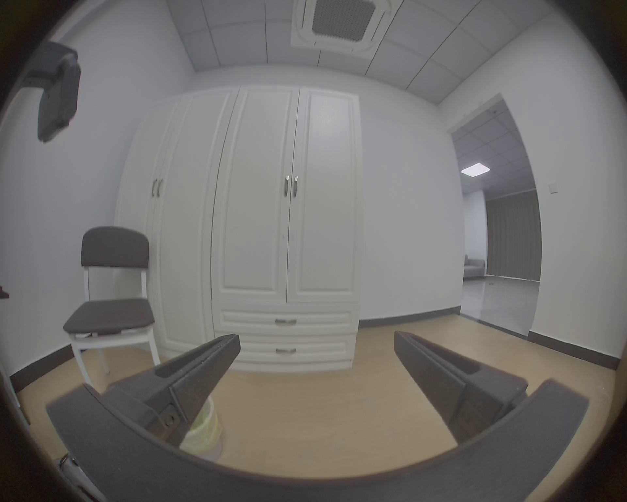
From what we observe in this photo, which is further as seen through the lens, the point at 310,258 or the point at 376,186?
the point at 376,186

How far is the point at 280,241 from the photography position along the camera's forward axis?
0.836 meters

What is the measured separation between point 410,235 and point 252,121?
5.304 ft

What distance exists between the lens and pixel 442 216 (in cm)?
159.5

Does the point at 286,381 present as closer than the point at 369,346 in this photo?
Yes

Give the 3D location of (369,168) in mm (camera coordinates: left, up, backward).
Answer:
(-525, 773, -1452)

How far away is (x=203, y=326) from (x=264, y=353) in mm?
368

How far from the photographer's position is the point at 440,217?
1592mm

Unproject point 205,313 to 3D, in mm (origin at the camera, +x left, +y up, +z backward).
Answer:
(581, -333, -785)

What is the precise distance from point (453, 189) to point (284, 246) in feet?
7.008

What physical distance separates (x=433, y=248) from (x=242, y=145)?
1.922m

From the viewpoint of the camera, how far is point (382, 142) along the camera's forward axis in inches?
57.68

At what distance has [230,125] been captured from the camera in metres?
0.780

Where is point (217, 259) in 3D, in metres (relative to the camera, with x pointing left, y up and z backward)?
(0.489, -0.045, -0.793)

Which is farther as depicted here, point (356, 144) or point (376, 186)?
point (376, 186)

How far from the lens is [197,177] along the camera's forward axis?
76.5 cm

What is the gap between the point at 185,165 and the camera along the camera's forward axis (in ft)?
2.463

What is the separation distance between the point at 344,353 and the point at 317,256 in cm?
58.9

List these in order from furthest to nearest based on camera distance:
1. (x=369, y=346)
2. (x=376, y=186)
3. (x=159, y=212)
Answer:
(x=376, y=186) → (x=369, y=346) → (x=159, y=212)

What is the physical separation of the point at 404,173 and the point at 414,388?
178.1 cm

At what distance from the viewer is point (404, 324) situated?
1560mm

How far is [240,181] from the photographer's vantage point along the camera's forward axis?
31.53 inches

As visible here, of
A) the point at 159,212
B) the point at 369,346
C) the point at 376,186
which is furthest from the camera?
the point at 376,186
